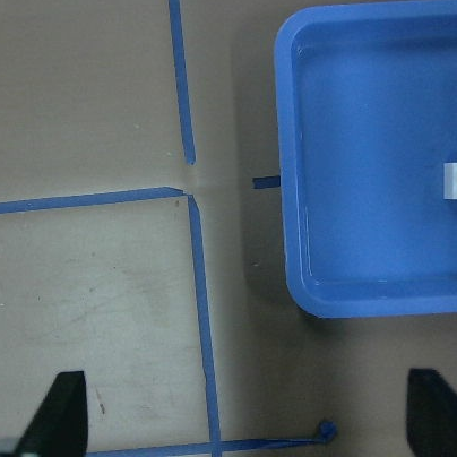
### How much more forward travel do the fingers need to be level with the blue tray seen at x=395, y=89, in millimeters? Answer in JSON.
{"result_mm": 328}

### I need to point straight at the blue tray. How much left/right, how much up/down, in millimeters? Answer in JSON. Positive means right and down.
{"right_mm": 153, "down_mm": -109}

